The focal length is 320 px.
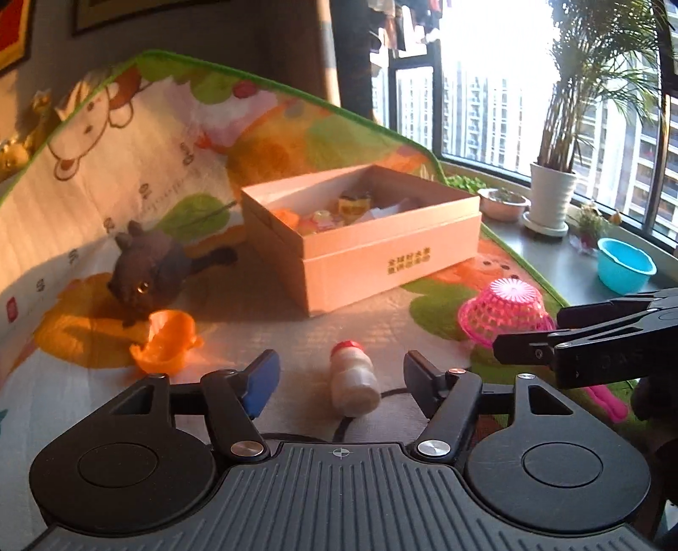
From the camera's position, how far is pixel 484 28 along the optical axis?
166.8cm

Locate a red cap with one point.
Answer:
[347,345]

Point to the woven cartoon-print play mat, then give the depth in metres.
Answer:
(106,199), 0.462 metres

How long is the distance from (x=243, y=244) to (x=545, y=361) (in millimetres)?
339

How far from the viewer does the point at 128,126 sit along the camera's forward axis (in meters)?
0.437

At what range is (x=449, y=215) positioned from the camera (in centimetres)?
27.6

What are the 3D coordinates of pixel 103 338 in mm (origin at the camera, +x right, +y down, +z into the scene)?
(-212, 53, 225)

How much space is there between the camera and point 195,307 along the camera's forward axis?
266 millimetres

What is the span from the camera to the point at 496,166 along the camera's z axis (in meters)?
2.220

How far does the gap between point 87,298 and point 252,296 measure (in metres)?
0.204

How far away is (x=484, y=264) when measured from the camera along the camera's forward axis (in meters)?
0.306

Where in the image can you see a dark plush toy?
[148, 271]

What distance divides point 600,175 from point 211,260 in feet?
7.211

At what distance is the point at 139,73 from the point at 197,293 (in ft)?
1.584

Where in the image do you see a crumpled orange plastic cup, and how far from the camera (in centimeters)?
(165, 341), 20.5 centimeters

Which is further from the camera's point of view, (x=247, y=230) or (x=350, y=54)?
(x=350, y=54)

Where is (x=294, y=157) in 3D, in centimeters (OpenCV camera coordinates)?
(-7.1, -19.9, 48.9)

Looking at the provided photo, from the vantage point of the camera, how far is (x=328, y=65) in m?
0.701

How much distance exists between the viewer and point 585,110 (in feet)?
3.720

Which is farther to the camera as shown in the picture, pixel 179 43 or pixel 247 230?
pixel 179 43

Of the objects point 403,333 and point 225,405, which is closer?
point 225,405
